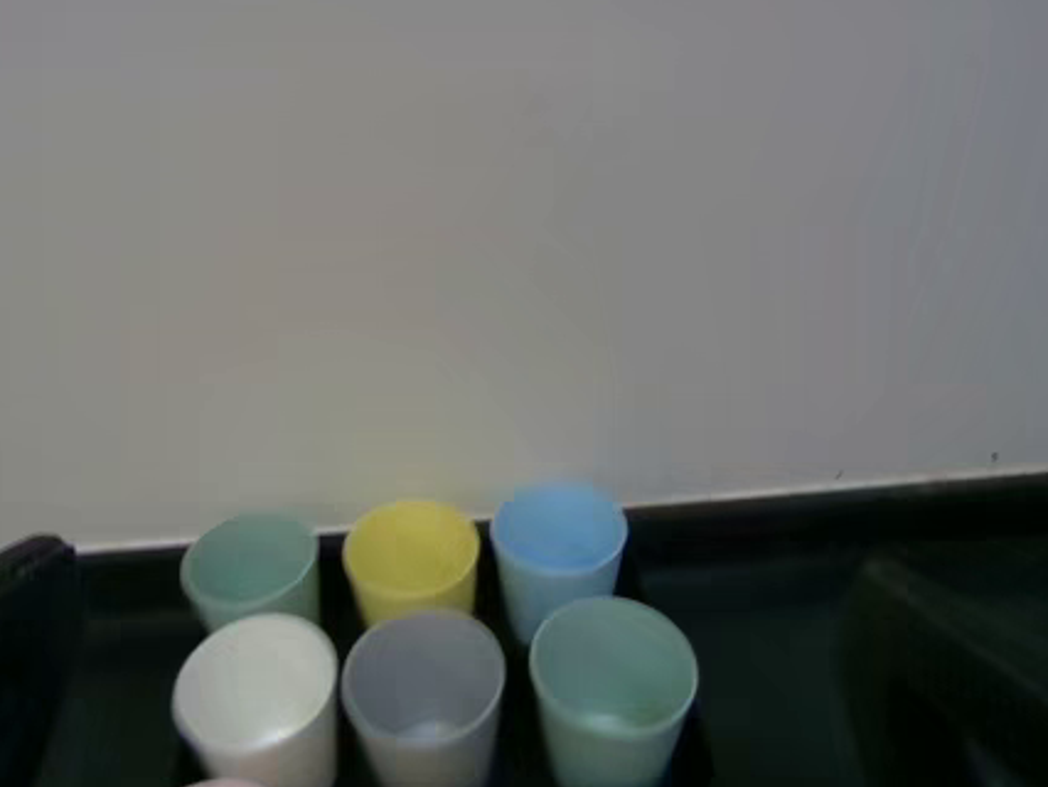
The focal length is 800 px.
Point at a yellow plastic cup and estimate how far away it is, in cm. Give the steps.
Pixel: (412, 552)
Opposite edges: (345, 568), (477, 551)
Apparent span = √((477 − 345)² + (568 − 551)²) = 133 px
Real span ≈ 7.7 cm
Depth = focal length × real span / apparent span = 800 × 7.7 / 133 = 46.3 cm
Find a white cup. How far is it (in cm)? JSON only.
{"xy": [257, 675], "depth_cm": 40.3}
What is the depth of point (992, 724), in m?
0.07
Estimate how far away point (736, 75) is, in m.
0.41
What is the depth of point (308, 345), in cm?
46.8
